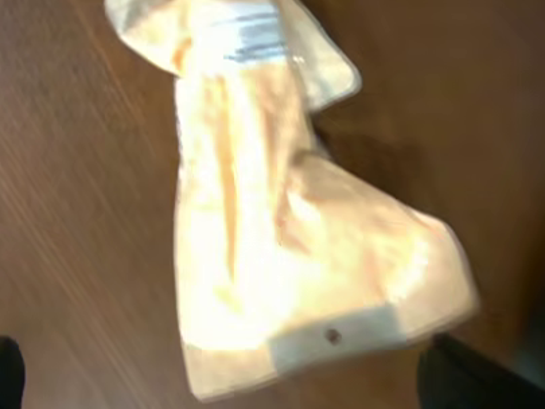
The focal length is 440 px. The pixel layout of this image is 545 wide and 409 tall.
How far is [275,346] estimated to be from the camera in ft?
0.721

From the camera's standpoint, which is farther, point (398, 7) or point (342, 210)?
point (398, 7)

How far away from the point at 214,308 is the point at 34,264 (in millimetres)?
93

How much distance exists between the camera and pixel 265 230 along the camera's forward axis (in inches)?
8.31

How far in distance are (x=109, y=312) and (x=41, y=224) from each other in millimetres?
57

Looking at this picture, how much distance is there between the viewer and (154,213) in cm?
22.4

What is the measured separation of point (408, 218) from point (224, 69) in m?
0.116

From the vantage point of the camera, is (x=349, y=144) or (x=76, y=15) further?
(x=349, y=144)

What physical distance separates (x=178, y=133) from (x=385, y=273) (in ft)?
0.416

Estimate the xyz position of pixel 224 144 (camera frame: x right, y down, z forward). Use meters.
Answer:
(-0.024, -0.029, 0.209)

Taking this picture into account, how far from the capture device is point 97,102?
0.698 ft

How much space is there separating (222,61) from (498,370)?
166 millimetres

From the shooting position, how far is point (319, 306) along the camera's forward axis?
8.65 inches

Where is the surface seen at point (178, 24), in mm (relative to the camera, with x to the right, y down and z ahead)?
(-43, -82, 195)

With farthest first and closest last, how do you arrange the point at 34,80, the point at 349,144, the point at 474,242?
the point at 474,242, the point at 349,144, the point at 34,80

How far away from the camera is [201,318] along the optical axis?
21.9 cm

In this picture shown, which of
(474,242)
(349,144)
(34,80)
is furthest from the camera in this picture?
(474,242)

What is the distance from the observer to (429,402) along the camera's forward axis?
0.308 ft

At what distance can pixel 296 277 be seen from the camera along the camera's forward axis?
0.705 ft

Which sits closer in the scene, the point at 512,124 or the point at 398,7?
the point at 398,7

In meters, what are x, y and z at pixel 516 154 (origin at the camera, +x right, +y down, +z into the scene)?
(0.153, -0.032, 0.289)

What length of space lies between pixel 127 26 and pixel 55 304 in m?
0.141

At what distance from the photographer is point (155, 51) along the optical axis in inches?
7.94
